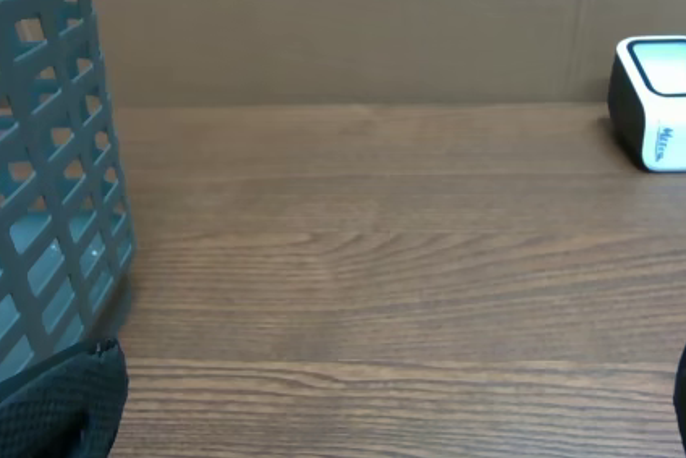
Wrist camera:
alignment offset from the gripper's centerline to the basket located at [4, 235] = left: 14.6 cm; down: 3.4 cm
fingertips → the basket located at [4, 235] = 17.8 cm
